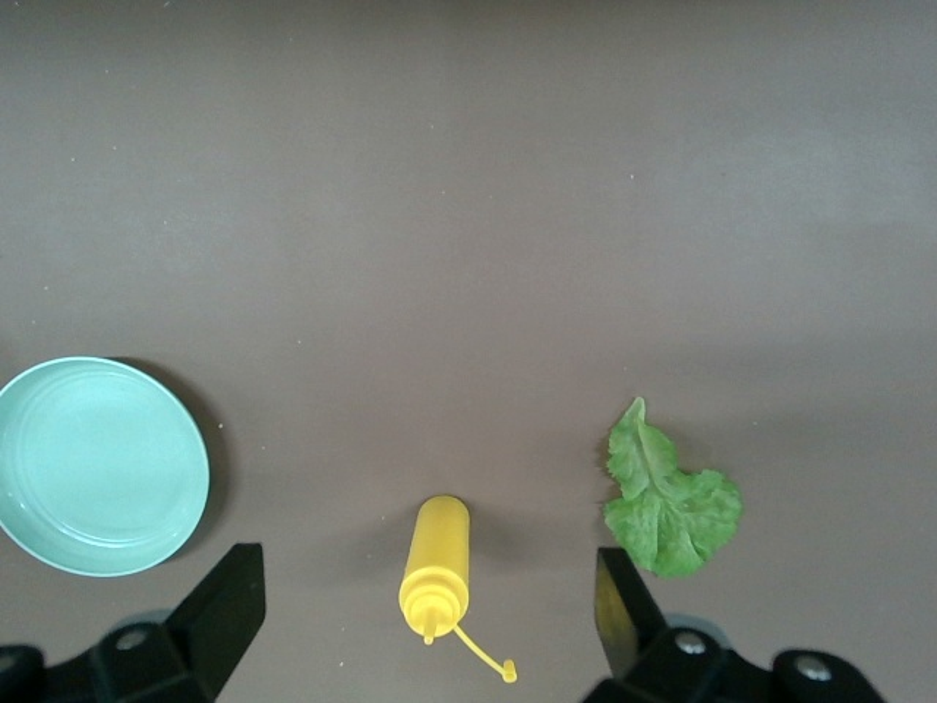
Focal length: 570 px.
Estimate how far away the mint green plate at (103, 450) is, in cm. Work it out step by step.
True span ≈ 19.7 cm
Opposite edges: (104, 359), (104, 576)
Span in the image = 576 − 359 = 217 px
Depth = focal length × true span ÷ span in the image = 570 × 19.7 ÷ 217 = 51.7 cm
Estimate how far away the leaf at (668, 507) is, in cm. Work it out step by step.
True span ≈ 13.5 cm
Opposite edges: (609, 453), (715, 551)
Span in the image = √((715 − 609)² + (551 − 453)²) = 144 px
Depth = focal length × true span ÷ span in the image = 570 × 13.5 ÷ 144 = 53.4 cm
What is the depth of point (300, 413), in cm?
50.5
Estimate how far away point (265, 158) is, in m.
0.471
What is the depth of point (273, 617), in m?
0.534
